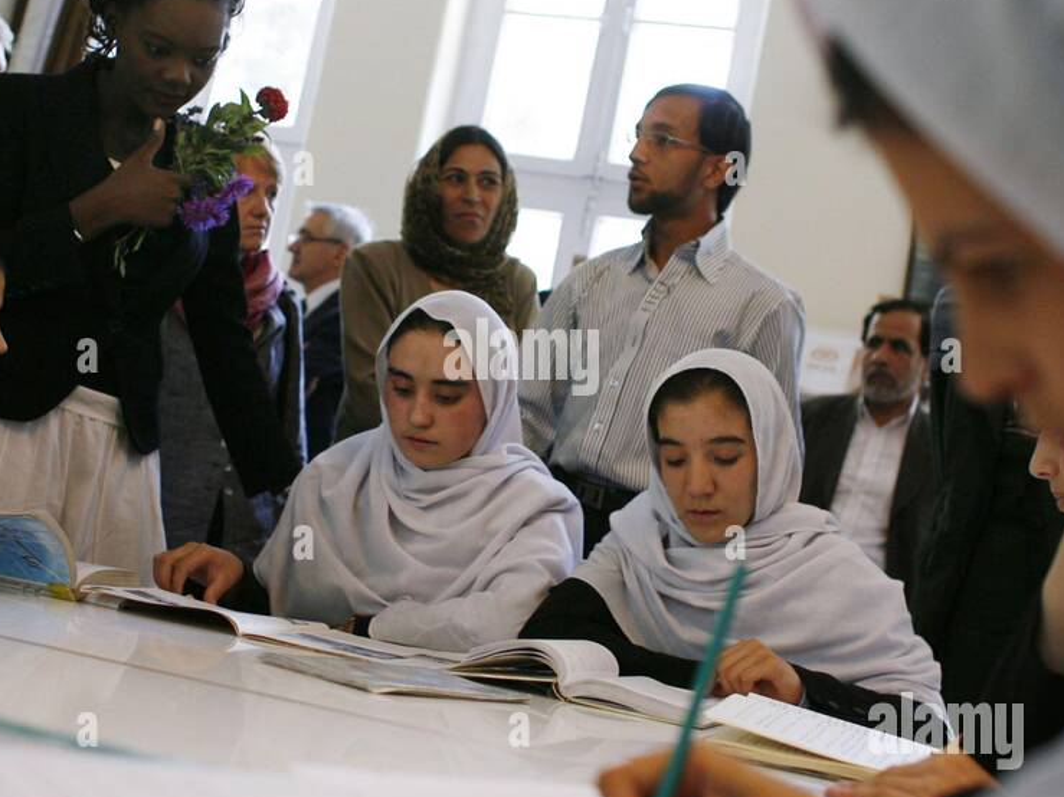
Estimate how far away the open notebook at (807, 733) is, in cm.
164.3
